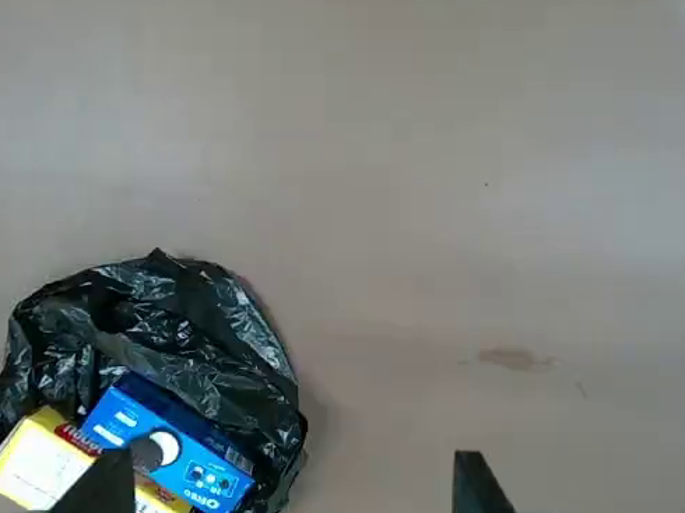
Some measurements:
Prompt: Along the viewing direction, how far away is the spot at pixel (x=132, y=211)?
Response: 55.8 centimetres

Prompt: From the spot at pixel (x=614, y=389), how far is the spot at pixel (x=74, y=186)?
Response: 62.6 centimetres

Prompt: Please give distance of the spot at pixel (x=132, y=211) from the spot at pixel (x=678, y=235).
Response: 58.5 centimetres

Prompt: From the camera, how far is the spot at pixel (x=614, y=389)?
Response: 61.1 centimetres

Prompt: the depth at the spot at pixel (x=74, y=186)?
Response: 55.2 centimetres

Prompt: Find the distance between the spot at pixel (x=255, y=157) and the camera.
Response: 56.1 centimetres

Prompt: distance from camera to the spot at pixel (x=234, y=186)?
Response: 56.3 centimetres

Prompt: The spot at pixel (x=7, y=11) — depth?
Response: 53.3 centimetres

